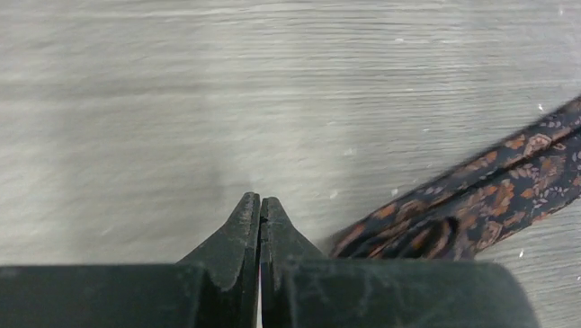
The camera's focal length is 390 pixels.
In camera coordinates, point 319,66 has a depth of 18.8 centimeters.
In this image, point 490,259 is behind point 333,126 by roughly 3.7 centimeters.
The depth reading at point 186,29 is 16.8 centimeters.
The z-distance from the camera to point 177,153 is 17.1 centimeters.
